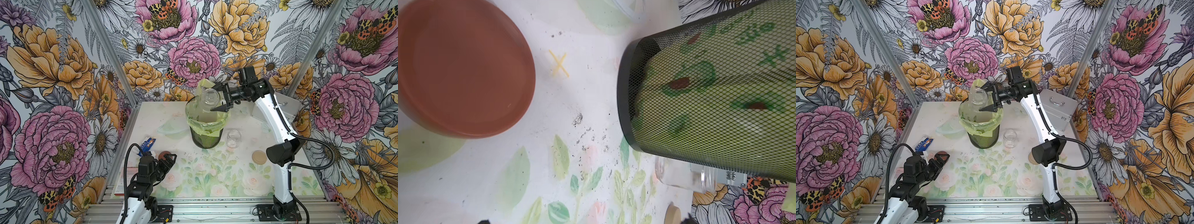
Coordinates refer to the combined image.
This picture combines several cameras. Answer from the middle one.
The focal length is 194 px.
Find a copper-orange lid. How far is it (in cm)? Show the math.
Position in the image: (458, 64)
Endpoints: (409, 118), (506, 15)
Apparent span = √((506 − 409)² + (118 − 15)²) = 141 px
Physical span ≈ 7.9 cm
Depth = focal length × physical span ÷ apparent span = 194 × 7.9 ÷ 141 = 10.9 cm
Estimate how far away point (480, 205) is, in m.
0.136
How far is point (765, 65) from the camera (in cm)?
17.8
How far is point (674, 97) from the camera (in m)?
0.235
